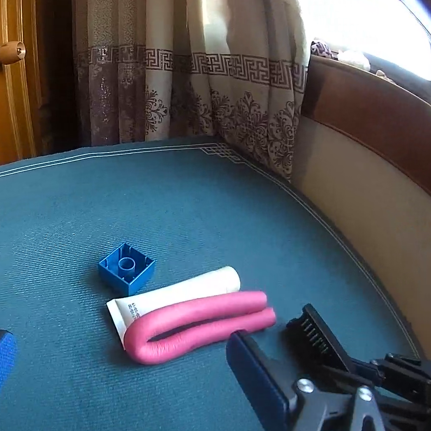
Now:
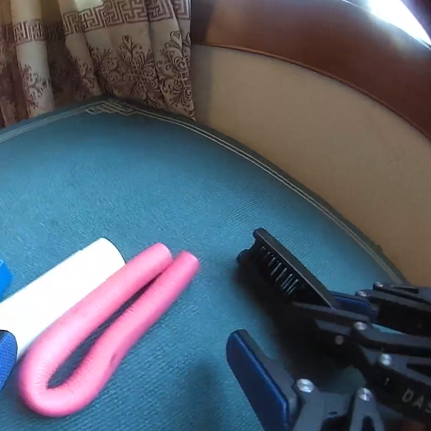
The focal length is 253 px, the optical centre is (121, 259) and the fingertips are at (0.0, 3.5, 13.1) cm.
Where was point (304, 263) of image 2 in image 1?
[338, 337]
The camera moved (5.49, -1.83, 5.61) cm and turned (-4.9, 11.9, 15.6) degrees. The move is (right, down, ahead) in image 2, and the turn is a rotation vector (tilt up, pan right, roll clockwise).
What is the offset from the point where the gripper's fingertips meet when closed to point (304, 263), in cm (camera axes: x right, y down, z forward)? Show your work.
Match in image 1: (338, 337)
Lens distortion: too large to triangulate
Depth by eye ~ 15.6 cm
Right of the camera ~ 14.0 cm
Down from the camera ~ 0.3 cm
Offset = (right, down, depth) - fingertips = (14.0, 0.3, 15.6) - (0.0, 3.5, 13.1) = (14.0, -3.2, 2.5) cm
Between the fingers? no
